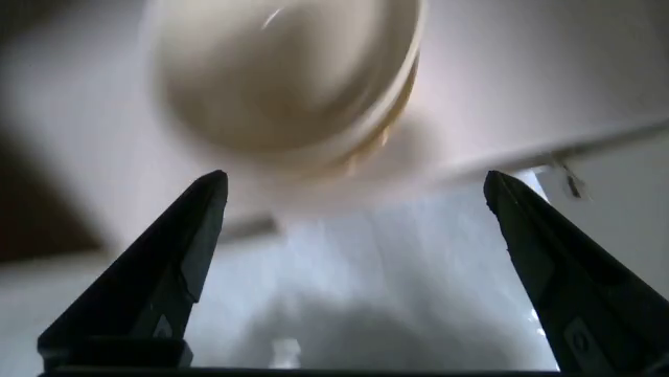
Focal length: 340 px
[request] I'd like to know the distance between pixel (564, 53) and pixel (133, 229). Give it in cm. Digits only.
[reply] 33.4
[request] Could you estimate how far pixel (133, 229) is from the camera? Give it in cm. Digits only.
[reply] 28.9
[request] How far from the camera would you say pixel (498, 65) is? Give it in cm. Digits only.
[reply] 20.2
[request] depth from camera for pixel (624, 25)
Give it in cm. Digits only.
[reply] 18.1
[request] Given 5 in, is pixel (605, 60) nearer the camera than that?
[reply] No.
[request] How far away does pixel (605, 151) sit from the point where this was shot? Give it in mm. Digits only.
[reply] 234
